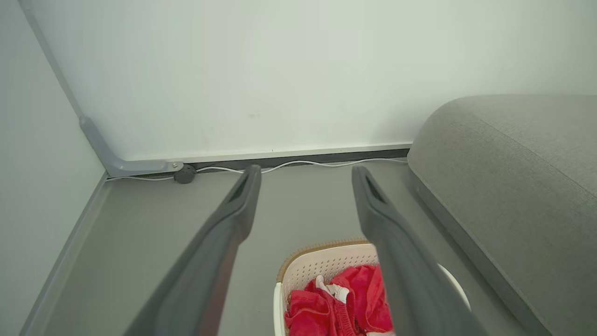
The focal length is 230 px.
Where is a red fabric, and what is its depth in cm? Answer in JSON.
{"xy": [318, 316], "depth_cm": 36.6}
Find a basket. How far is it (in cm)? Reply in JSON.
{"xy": [324, 259], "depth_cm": 41.8}
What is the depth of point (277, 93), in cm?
61.8
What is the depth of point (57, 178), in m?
0.478
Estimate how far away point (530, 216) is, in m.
0.375
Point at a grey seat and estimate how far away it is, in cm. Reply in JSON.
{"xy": [502, 155], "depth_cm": 42.9}
